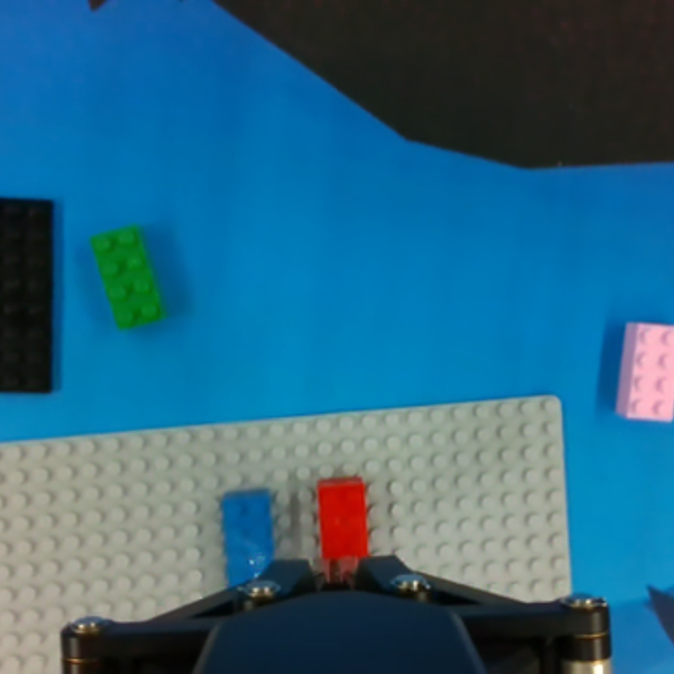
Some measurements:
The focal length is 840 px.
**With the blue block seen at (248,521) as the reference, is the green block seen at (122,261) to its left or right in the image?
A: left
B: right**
A: left

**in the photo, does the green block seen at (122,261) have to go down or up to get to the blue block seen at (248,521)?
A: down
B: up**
A: down

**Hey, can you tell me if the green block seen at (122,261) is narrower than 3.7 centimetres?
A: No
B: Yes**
B: Yes

